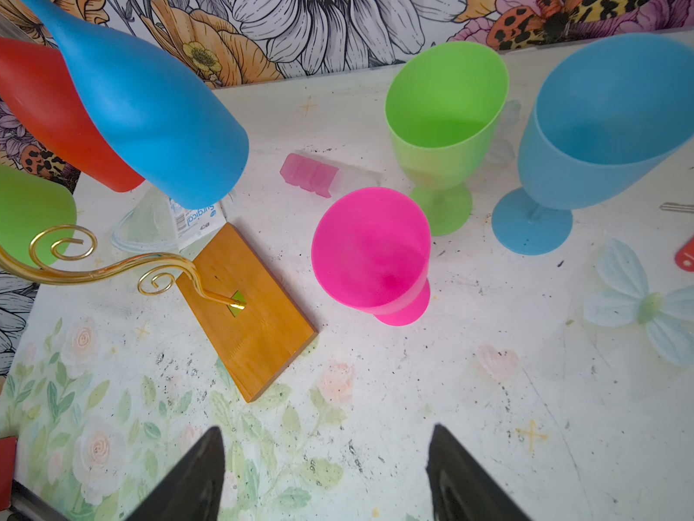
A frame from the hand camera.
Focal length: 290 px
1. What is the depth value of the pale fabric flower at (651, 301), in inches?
11.5 in
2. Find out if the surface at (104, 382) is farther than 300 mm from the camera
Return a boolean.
true
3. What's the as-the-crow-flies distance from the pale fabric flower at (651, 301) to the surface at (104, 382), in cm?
71.0 cm
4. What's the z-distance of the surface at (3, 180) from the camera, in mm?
223 mm
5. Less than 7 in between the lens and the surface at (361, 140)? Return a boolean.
false
